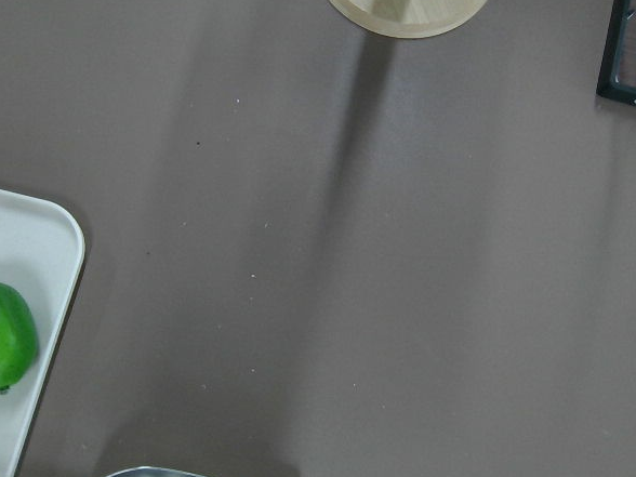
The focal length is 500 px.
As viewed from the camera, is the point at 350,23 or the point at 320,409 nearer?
the point at 320,409

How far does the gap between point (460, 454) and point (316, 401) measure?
0.339ft

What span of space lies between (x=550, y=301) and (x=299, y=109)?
0.228 metres

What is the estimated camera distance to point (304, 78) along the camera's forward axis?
1.233 feet

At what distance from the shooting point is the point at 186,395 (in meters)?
0.337

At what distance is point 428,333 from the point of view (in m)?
0.347

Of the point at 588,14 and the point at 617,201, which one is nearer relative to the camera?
the point at 617,201

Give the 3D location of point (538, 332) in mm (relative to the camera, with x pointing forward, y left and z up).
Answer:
(348, -155, -66)

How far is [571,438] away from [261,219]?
0.263m

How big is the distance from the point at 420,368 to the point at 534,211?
5.57 inches

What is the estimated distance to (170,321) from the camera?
0.345m

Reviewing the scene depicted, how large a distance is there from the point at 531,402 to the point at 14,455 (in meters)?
0.344

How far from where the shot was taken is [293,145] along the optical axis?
0.367 meters

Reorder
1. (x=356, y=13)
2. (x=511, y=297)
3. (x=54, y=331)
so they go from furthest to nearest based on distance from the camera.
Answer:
(x=356, y=13)
(x=511, y=297)
(x=54, y=331)

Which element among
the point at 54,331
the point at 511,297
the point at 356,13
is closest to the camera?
the point at 54,331

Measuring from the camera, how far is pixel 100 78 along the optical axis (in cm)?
37.2

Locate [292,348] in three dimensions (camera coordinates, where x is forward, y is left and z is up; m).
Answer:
(0.343, 0.017, -0.076)

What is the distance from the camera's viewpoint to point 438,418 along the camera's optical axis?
33.8 cm

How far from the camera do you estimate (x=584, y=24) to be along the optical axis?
388mm

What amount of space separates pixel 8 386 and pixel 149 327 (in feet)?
0.291

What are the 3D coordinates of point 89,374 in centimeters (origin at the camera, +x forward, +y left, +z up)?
(33.8, 15.4, -9.2)

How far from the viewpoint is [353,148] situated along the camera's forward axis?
36.8 cm

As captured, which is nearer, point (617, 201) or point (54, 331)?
point (54, 331)
